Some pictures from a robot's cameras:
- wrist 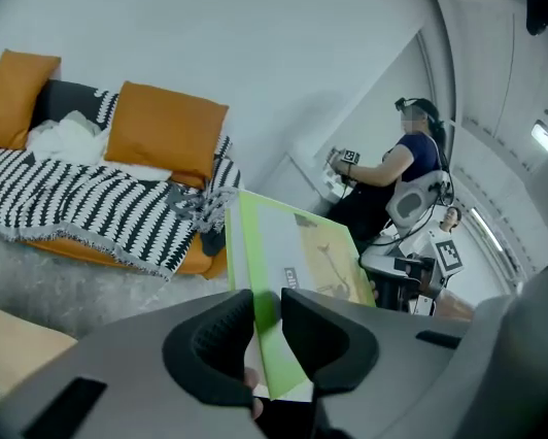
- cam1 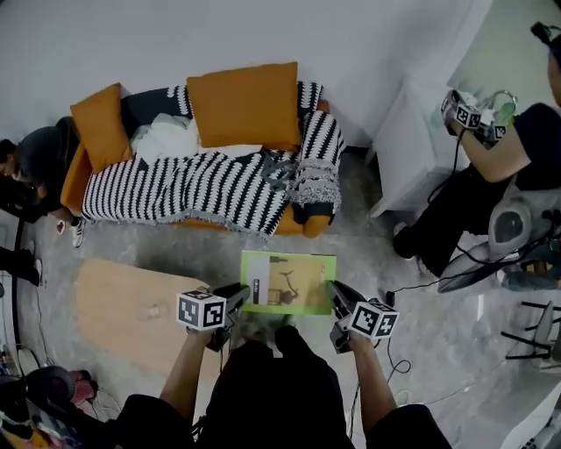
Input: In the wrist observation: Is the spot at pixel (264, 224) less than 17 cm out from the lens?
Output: Yes.
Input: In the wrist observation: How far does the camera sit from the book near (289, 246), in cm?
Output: 13.6 cm.
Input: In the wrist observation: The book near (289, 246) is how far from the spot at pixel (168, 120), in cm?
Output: 80.4 cm.
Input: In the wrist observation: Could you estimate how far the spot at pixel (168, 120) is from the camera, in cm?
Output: 55.3 cm.
